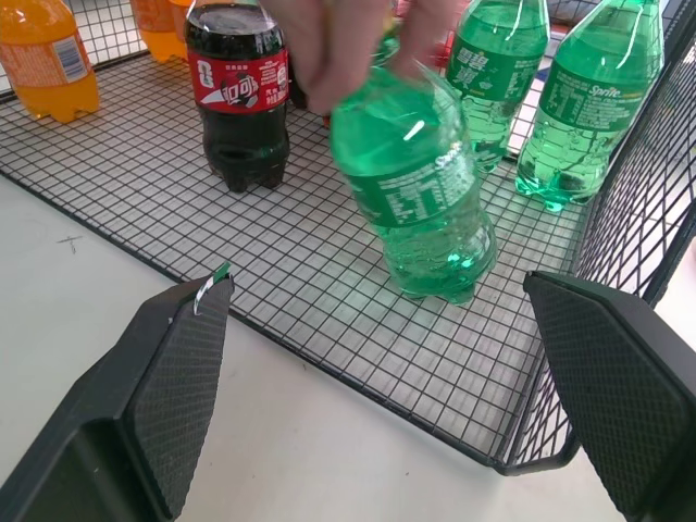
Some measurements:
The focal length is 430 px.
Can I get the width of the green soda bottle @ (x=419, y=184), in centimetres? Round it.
6 cm
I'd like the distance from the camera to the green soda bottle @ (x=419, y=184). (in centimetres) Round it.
18 cm
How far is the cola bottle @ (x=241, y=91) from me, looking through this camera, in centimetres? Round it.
27 cm
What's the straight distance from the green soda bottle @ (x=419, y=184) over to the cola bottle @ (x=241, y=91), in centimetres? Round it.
15 cm
